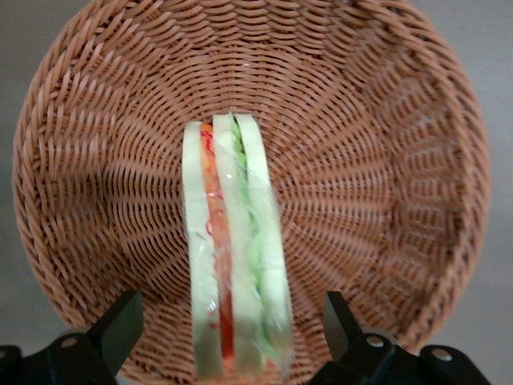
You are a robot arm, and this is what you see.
The gripper's vertical error to the sandwich at column 232, row 257, expressed in its own frame, is 26 mm up.
Getting the TCP in line with the basket at column 385, row 160 takes 103 mm right and 67 mm up.
By my estimate, the basket at column 385, row 160 is 221 mm from the camera.
